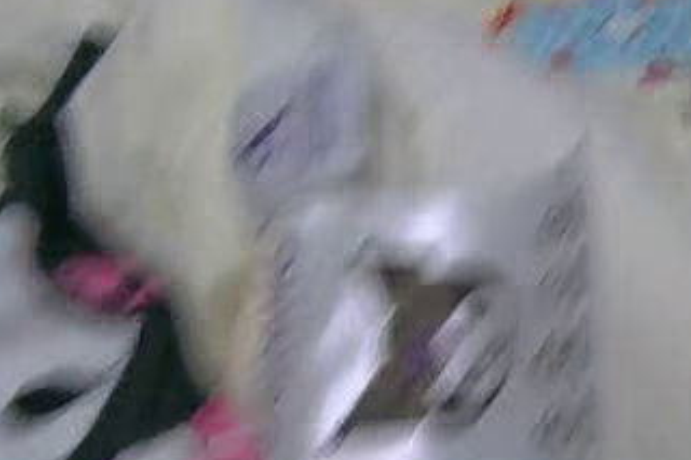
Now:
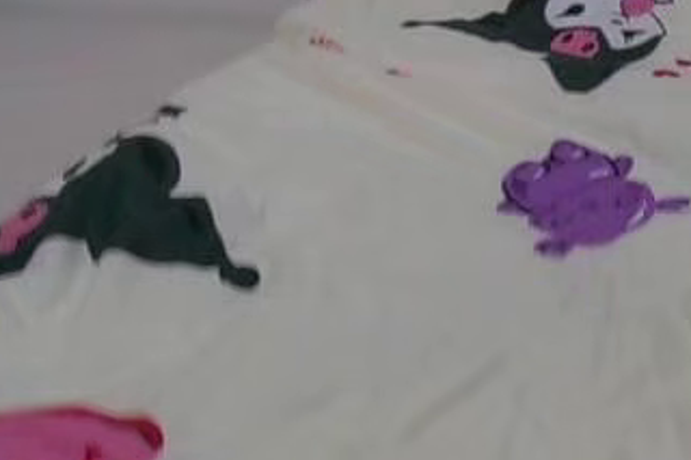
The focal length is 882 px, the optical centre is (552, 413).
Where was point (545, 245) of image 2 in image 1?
hidden
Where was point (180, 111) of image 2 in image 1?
out of view
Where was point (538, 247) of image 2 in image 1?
hidden
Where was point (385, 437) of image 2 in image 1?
hidden
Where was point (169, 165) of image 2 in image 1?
out of view
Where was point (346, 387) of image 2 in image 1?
out of view
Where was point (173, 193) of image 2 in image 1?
out of view
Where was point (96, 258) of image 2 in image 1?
out of view
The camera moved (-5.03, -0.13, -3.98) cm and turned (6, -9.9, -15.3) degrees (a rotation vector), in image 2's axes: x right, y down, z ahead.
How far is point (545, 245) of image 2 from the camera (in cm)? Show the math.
Match in image 1: hidden, so can't triangulate
Depth ≈ 47.5 cm
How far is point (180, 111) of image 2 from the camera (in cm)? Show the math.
Match in image 1: out of view, so can't triangulate
Depth ≈ 59.4 cm
